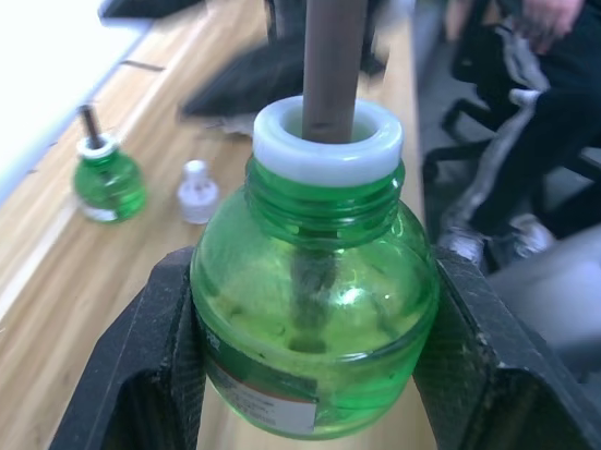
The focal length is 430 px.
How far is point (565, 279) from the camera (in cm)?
30.8
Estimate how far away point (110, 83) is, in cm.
40.6
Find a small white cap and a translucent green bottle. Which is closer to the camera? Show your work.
Small white cap: pixel (197, 189), depth ≈ 27.4 cm
Translucent green bottle: pixel (311, 313), depth ≈ 6.3 cm
Comparison: 6.3 < 27.4
Closer to the camera: translucent green bottle
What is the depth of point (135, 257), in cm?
26.5
